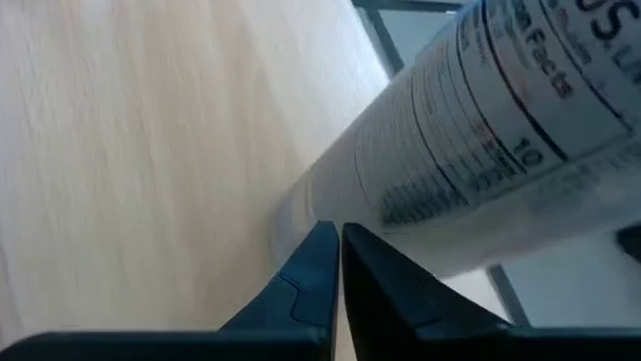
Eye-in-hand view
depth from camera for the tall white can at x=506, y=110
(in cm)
7.4 cm.

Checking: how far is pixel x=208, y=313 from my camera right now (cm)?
15.4 cm.

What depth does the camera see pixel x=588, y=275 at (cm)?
178.4 cm.

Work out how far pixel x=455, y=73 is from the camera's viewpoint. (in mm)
81 mm.

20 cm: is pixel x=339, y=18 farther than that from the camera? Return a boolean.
True

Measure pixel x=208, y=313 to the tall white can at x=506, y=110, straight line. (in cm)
12.4 cm.

